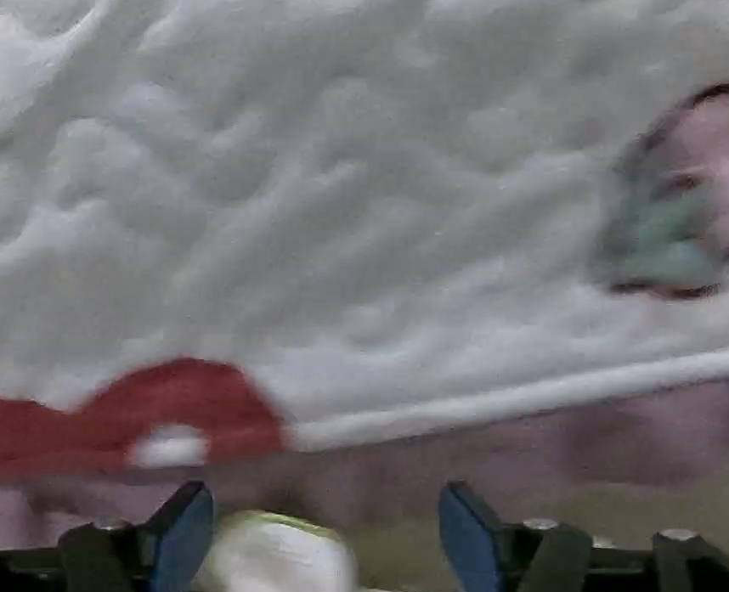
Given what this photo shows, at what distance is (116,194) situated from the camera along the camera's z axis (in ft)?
0.504

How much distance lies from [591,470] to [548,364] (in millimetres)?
51

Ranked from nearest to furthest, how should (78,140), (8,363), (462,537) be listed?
(462,537) < (78,140) < (8,363)

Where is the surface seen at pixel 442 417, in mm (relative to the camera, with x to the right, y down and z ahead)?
(24, 37, 195)

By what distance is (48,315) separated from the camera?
0.546 ft

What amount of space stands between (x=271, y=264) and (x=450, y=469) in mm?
92

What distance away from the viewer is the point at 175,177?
15.4 centimetres

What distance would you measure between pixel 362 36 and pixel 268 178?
0.139 ft

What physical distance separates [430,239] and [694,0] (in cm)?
10.4

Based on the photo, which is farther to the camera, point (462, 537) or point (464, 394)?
point (464, 394)

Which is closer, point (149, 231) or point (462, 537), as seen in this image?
point (462, 537)

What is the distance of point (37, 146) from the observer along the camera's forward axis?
14.4cm

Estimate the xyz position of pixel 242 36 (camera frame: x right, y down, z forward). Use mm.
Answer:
(-27, -61, 141)

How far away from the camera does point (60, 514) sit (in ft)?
0.654

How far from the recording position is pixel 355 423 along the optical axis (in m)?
0.194

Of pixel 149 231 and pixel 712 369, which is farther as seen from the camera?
pixel 712 369

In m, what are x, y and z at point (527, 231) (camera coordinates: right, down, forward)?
(0.045, -0.018, 0.175)

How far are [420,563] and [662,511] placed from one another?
10.4 cm

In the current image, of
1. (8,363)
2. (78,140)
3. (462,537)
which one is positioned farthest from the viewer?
(8,363)

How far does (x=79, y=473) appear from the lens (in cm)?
19.2

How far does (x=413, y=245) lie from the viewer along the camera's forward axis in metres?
0.173

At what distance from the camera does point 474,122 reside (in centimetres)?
15.9
